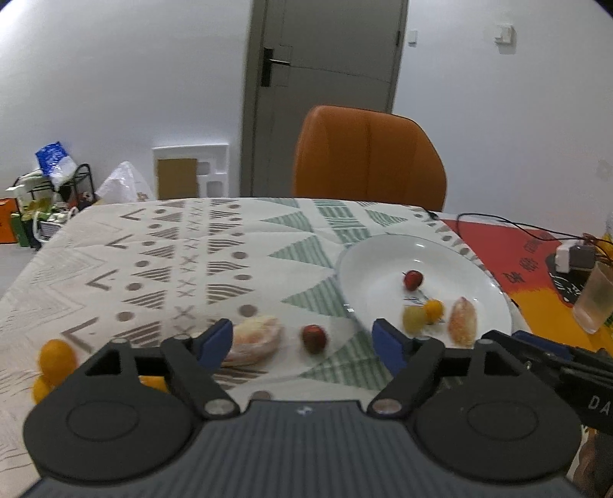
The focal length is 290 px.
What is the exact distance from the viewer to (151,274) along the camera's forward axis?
29.9 centimetres

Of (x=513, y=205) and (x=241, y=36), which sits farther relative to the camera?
(x=241, y=36)

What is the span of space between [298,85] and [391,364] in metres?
1.626

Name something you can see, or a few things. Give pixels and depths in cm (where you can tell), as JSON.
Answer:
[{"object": "red fruit", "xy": [314, 339], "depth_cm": 23.8}, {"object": "orange chair", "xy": [368, 157], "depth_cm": 76.0}, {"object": "charger", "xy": [575, 259]}, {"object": "plastic cup", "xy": [594, 303]}, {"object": "white plate", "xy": [368, 268], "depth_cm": 32.4}]

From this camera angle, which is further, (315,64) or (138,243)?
(315,64)

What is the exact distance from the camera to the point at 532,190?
2.317 ft

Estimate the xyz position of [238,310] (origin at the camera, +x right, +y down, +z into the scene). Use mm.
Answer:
(-64, 53, 271)

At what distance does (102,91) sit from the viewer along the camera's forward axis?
1.145 m

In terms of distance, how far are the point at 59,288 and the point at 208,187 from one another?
1.458m

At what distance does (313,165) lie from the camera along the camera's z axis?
0.652m

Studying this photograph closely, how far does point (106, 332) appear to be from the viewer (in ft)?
0.714

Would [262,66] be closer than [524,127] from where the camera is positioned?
No

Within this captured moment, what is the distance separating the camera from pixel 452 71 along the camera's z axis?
973mm

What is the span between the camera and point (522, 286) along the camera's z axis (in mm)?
372

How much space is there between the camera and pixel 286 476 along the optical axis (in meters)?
0.039

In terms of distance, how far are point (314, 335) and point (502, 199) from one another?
3.241ft

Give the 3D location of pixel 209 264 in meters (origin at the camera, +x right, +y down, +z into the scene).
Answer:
(-0.111, 0.011, 0.324)

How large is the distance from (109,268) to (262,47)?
1.478m
